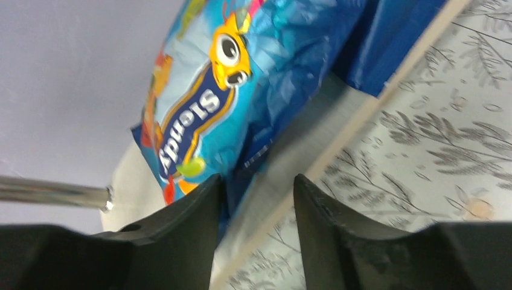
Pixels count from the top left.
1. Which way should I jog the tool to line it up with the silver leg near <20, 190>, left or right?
left
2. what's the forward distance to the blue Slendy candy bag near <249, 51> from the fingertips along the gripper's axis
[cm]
4.2 centimetres
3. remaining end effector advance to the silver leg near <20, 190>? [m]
0.045 metres
